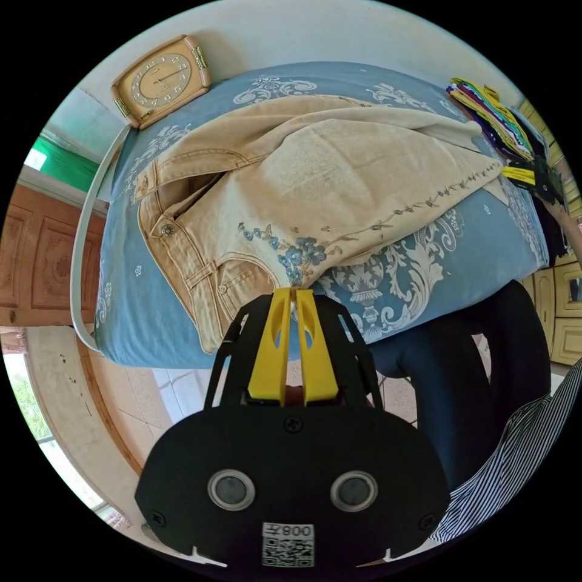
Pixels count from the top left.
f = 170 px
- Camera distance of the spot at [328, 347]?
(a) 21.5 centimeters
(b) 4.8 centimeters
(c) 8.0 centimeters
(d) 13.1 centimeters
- c
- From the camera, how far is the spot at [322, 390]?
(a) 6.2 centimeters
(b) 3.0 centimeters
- a
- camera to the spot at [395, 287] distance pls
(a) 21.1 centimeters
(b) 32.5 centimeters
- a
